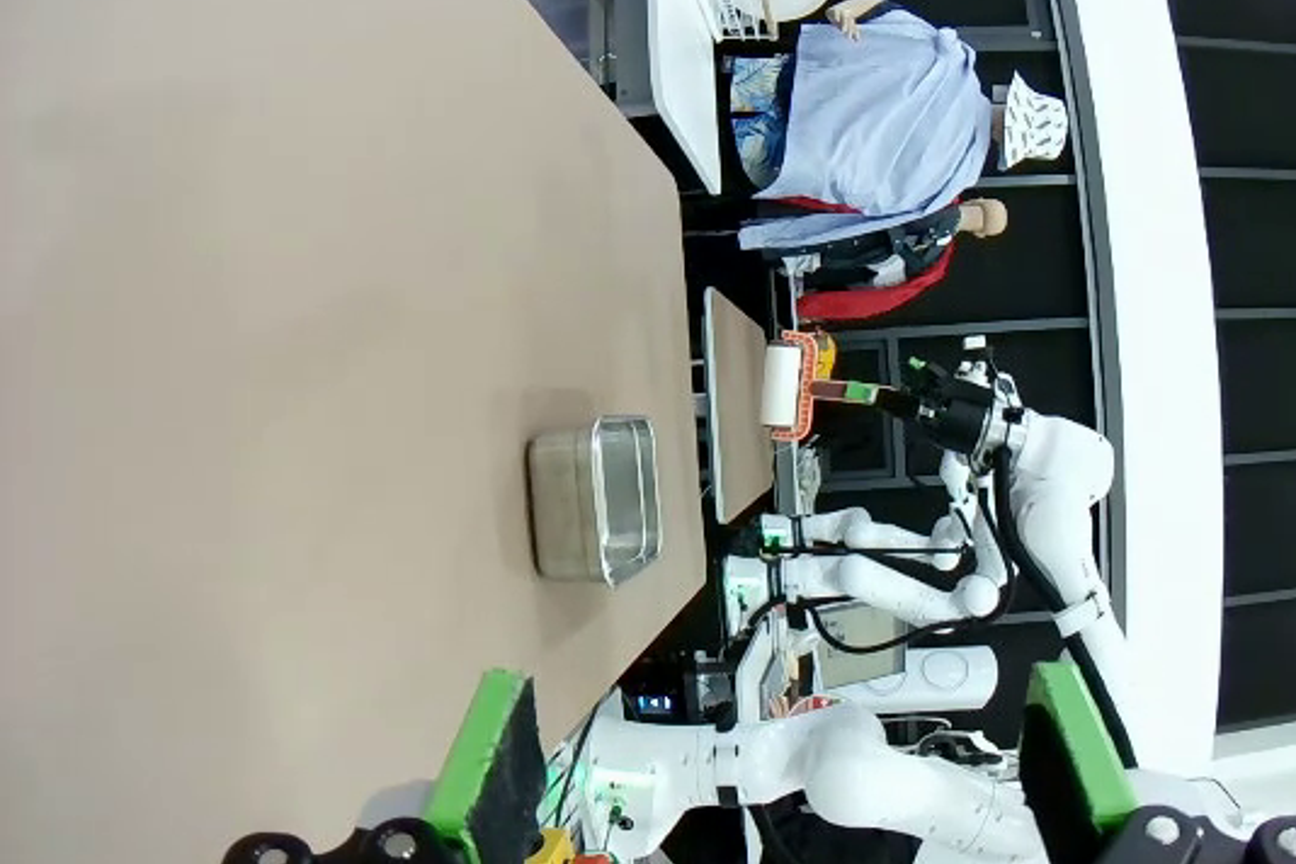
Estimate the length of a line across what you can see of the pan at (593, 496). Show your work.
Physical size ≈ 11.4 cm
Edges: (587, 422), (600, 584)
Size in pixels = √((600 − 587)² + (584 − 422)²) = 163 px
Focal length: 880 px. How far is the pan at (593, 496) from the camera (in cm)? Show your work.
Distance from the camera = focal length × physical size ÷ size in pixels = 880 × 11.4 ÷ 163 = 61.5 cm
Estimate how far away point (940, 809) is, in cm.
105.4
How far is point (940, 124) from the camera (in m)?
2.07
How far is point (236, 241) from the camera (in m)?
0.31
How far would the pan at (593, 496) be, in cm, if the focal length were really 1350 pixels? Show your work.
Distance from the camera = focal length × physical size ÷ size in pixels = 1350 × 11.4 ÷ 163 = 94.4 cm
